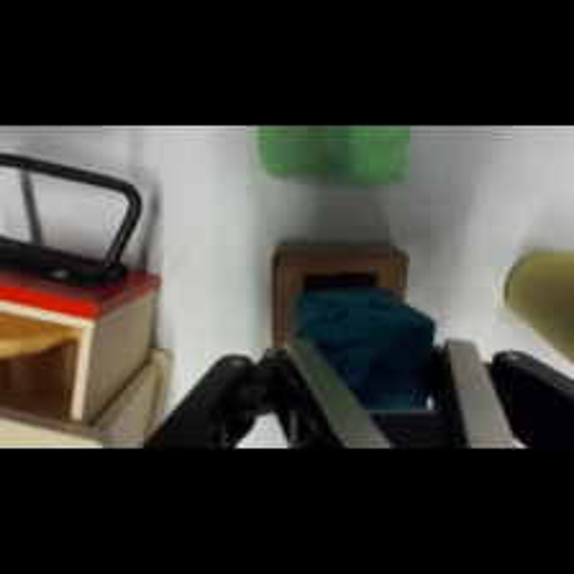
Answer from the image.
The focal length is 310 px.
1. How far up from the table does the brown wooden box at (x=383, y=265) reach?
39 mm
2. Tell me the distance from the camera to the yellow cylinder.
203 mm
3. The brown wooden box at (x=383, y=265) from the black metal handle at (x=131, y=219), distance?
163 mm
